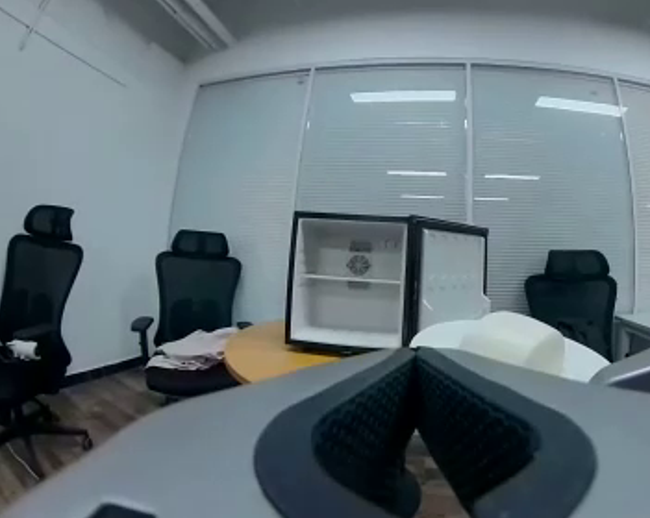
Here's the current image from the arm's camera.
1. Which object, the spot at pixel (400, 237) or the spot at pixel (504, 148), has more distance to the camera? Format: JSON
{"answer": "spot at pixel (504, 148)"}
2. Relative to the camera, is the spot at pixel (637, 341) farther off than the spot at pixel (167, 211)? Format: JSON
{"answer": false}
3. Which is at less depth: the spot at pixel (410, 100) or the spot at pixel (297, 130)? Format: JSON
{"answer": "spot at pixel (410, 100)"}
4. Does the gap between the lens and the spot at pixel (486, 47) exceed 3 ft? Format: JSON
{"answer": true}
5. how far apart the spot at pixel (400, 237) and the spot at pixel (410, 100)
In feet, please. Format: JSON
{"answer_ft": 3.4}
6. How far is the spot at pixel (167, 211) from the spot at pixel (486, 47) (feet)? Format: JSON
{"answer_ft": 8.7}
